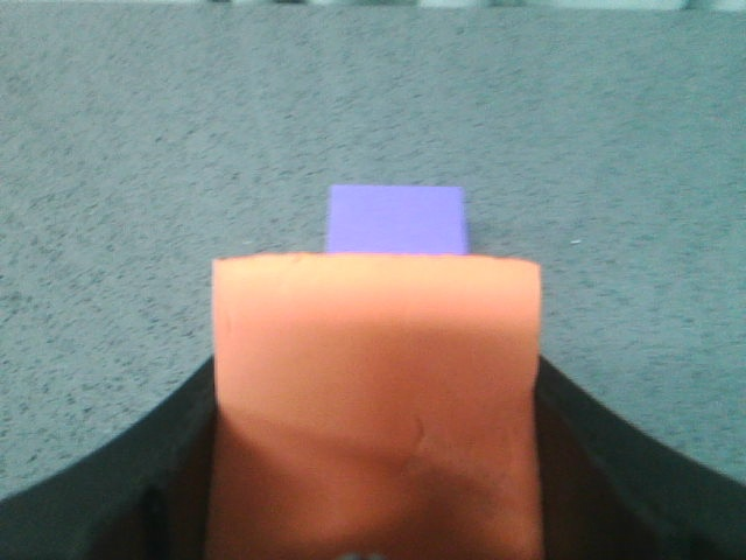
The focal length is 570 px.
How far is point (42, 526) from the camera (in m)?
0.062
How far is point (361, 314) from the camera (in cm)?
9.5
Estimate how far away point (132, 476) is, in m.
0.072
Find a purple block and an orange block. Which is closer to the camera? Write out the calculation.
Purple block: pixel (410, 221), depth ≈ 25.2 cm
Orange block: pixel (377, 373), depth ≈ 9.4 cm
Compare the depths: 9.4 < 25.2
Closer to the camera: orange block
